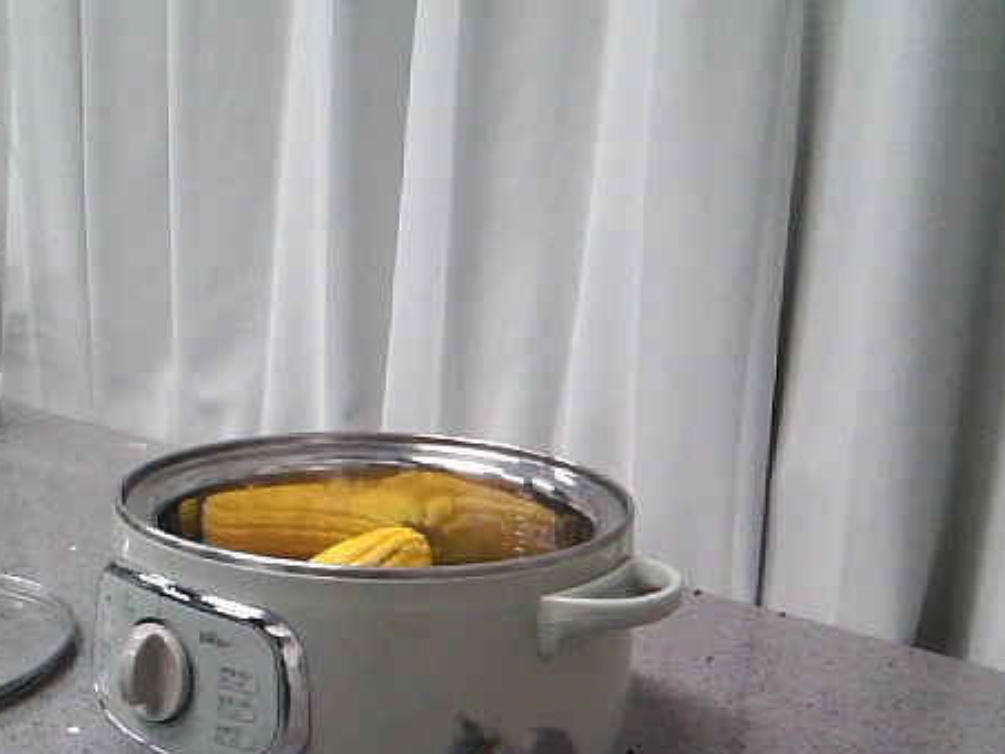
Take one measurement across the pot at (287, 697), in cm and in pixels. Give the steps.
True size ≈ 22.9 cm
Edges: (94, 644), (628, 644)
Size in the image = 628 − 94 = 534 px
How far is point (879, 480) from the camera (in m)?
0.72
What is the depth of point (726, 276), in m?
0.74
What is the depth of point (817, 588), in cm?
75.2
